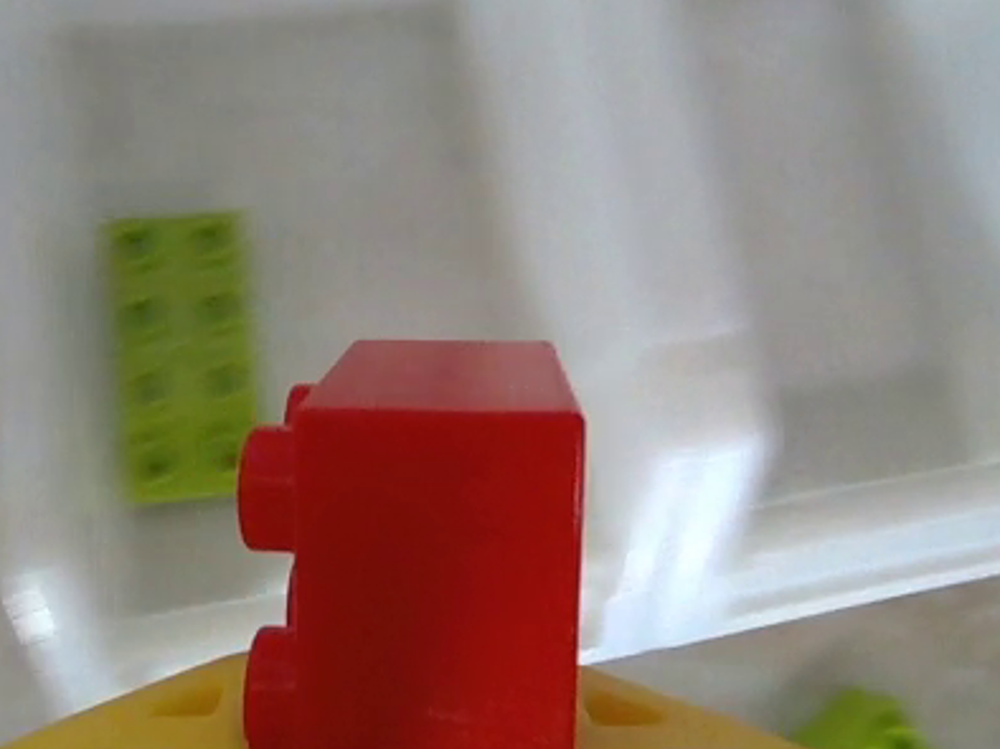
Would a robot be mistaken if it reported that the red lego at (409, 707) appears right of the lime green lego at (178, 288) in the camera image? Answer: No
If someone looked at this image through the back of the sheet, on which side of the lime green lego at (178, 288) would they see the red lego at (409, 707), left or right? Answer: Left
Is it false that the red lego at (409, 707) is closer to the camera than the lime green lego at (178, 288)? Answer: No
